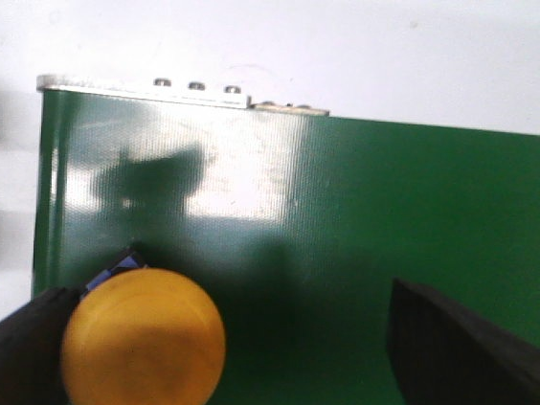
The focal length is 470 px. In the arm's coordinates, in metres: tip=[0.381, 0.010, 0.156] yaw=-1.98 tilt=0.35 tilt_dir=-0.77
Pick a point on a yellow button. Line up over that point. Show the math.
Yellow button: at (143, 349)
Spot straight below the gripper: (232, 344)
Error right in the picture ≈ -0.021 m
Error up in the picture ≈ 0.004 m
Picture right, in the arm's axes = (cos(yaw), sin(yaw)) = (cos(-1.98), sin(-1.98)) = (-0.398, -0.917)
Picture up, in the arm's axes = (-sin(yaw), cos(yaw)) = (0.917, -0.398)
Move = error right × picture right + error up × picture up = -0.021 × (-0.398, -0.917) + 0.004 × (0.917, -0.398) = (0.012, 0.018) m
New position = tip + move = (0.381, 0.010) + (0.012, 0.018) = (0.393, 0.028) m
Distance to move = √(0.012² + 0.018²) = 0.022 m
Lined up before the move (within 0.02 m)? 0.022 ≥ 0.02, so no
